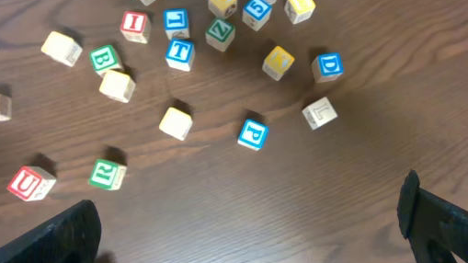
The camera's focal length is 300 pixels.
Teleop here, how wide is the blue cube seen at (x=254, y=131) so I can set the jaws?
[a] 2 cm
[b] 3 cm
b
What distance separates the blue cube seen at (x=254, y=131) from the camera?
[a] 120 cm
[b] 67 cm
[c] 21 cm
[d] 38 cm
d
